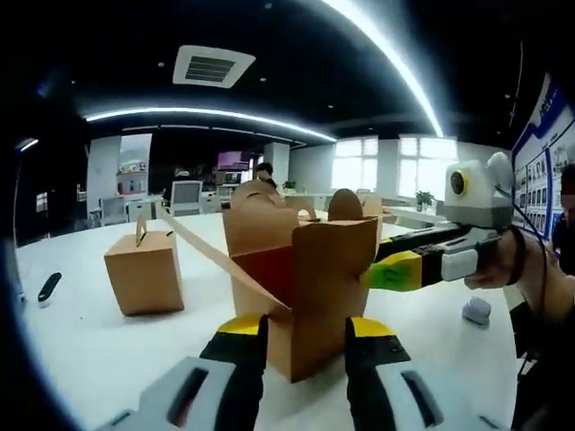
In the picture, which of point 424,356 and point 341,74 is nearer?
point 424,356

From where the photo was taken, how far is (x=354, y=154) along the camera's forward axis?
4930 millimetres

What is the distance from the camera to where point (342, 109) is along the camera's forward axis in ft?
10.475

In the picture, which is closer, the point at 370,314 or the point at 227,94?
the point at 370,314

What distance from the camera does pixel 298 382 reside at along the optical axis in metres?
0.120

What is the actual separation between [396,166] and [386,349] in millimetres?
4911

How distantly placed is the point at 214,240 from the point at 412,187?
4.562 m

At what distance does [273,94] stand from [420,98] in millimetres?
2446

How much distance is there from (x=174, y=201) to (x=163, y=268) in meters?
2.419

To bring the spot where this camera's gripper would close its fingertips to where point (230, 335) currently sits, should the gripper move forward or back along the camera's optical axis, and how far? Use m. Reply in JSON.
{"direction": "back", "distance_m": 0.044}

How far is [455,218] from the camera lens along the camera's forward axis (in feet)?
0.478

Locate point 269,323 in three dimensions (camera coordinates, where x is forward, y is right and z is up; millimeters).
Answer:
(120, -23, -65)

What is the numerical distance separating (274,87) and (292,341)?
3.413 metres

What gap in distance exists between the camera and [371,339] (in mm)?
80

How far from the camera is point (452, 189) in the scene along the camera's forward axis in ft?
0.465

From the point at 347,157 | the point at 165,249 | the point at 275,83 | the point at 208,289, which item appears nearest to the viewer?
the point at 165,249

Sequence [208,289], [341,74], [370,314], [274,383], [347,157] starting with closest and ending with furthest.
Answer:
[274,383] < [370,314] < [208,289] < [341,74] < [347,157]

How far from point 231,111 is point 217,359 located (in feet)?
13.964

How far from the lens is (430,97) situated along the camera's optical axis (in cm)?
192.4

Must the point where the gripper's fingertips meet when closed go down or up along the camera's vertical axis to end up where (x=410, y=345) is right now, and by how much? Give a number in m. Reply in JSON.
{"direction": "down", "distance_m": 0.074}

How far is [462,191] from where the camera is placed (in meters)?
0.127

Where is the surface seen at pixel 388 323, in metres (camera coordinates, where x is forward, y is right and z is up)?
(0.194, 0.106, -0.114)

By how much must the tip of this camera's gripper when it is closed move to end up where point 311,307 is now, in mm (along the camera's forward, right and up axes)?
(-15, 8, 3)

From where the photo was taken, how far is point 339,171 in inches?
210.80

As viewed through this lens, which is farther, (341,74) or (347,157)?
(347,157)

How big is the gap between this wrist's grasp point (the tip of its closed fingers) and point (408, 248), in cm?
12.6

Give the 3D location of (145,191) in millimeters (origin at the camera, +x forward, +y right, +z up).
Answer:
(2687, -2995, 745)
